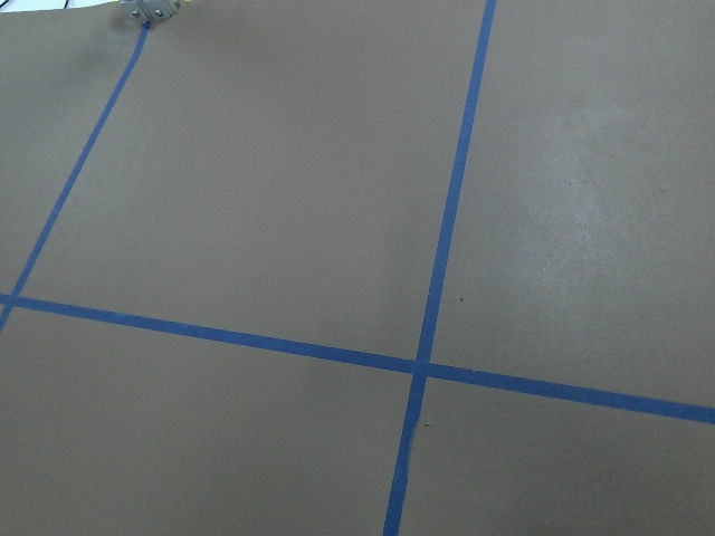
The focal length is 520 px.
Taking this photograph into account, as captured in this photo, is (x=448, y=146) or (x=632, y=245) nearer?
(x=632, y=245)

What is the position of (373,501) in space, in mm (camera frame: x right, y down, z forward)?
(10, 157, 342)

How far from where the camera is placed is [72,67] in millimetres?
623

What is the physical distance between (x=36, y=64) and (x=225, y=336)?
0.48 m

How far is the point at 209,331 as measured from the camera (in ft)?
1.40

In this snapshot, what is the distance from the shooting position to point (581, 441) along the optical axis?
33.0 cm

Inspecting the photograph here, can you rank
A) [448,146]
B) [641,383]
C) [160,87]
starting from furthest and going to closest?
1. [160,87]
2. [448,146]
3. [641,383]

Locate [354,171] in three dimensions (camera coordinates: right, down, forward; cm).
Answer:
(-0.3, -8.5, 46.2)

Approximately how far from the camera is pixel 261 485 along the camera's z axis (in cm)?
36.3

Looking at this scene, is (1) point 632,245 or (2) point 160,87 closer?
(1) point 632,245

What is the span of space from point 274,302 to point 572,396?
0.23 meters

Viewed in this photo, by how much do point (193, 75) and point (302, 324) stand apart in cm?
33.0

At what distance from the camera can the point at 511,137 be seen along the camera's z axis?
43.9cm

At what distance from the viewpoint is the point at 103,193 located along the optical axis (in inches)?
20.49

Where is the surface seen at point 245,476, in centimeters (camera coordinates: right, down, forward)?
(-8.1, 15.0, 36.8)

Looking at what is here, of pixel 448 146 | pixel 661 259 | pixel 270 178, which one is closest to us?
pixel 661 259

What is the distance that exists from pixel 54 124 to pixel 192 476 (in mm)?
439

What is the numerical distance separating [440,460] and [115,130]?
0.47 m

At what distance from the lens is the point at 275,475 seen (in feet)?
1.19

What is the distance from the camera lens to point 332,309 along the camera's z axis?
0.41m

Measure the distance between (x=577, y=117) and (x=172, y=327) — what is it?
1.259 feet

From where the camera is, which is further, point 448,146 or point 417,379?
point 448,146

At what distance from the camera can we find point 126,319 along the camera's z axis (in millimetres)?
449
